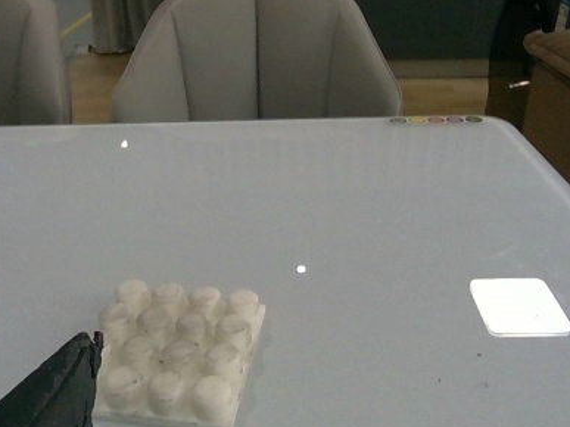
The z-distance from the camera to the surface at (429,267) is fifty-seven centimetres.
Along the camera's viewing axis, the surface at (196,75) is one hundred centimetres out.
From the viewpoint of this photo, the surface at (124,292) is fifty-two centimetres away.
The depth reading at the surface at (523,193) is sixty-nine centimetres.
